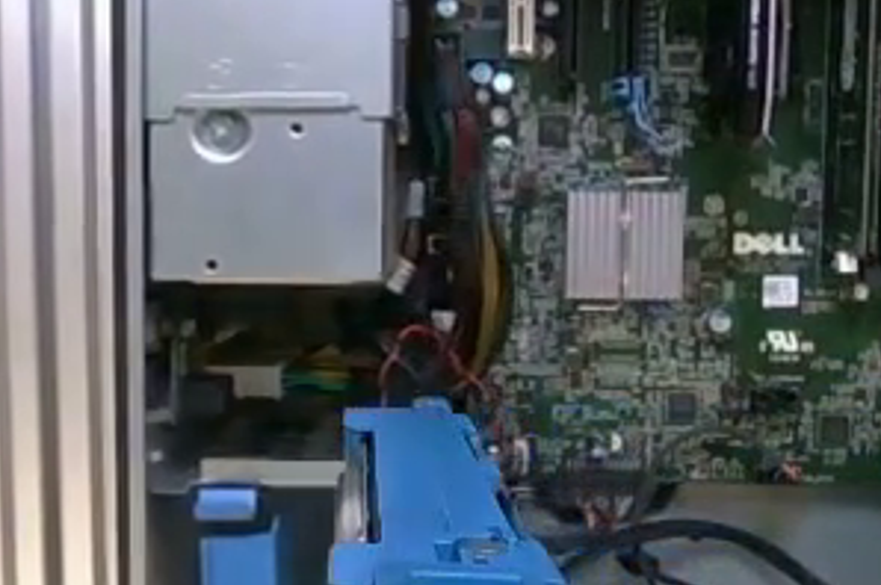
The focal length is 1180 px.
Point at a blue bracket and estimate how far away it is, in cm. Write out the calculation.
Position in the image: (237, 533)
Opposite edges: (203, 560), (280, 553)
Span in pixels = sqrt((280 - 203)^2 + (560 - 553)^2) = 77 px
Physical span ≈ 2.2 cm
Distance from the camera = focal length * physical span / span in pixels = 1180 * 2.2 / 77 = 33.7 cm
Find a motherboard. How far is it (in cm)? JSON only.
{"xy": [855, 31], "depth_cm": 43.9}
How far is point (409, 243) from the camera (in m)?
0.445
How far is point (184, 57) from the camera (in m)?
0.316
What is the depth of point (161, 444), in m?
0.344
